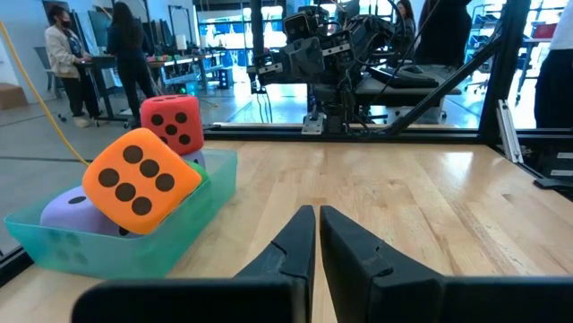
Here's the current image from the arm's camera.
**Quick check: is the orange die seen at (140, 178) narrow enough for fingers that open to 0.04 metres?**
Nope.

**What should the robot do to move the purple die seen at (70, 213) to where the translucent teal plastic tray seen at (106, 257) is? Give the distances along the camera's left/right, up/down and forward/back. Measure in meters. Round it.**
right 0.04, down 0.04, back 0.01

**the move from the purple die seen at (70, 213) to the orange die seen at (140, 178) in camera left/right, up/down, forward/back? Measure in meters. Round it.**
right 0.09, up 0.04, back 0.03

